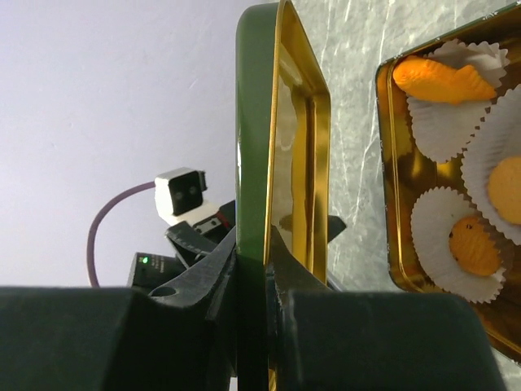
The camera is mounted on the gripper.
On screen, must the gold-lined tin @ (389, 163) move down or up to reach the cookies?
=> up
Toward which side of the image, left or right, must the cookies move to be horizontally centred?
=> left
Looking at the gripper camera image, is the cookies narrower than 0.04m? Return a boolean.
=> true
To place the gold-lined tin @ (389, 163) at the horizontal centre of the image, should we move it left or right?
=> left
